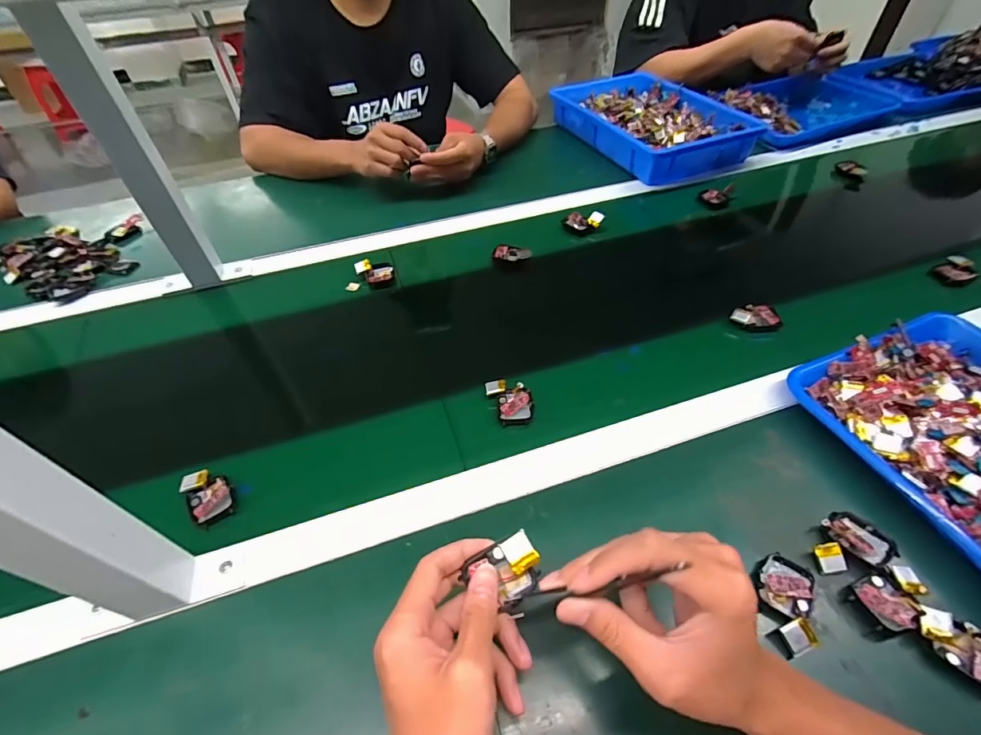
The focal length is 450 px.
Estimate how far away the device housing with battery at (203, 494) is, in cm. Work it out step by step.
Edges: (196, 471), (219, 518)
Real span ≈ 4.9 cm
Span in the image = sqrt((219 - 196)^2 + (518 - 471)^2) = 52 px
Distance from the camera = focal length * real span / span in the image = 450 * 4.9 / 52 = 42.4 cm
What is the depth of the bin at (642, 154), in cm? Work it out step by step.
Edges: (556, 87), (734, 167)
Real span ≈ 38.6 cm
Span in the image = sqrt((734 - 556)^2 + (167 - 87)^2) = 195 px
Distance from the camera = focal length * real span / span in the image = 450 * 38.6 / 195 = 89.1 cm
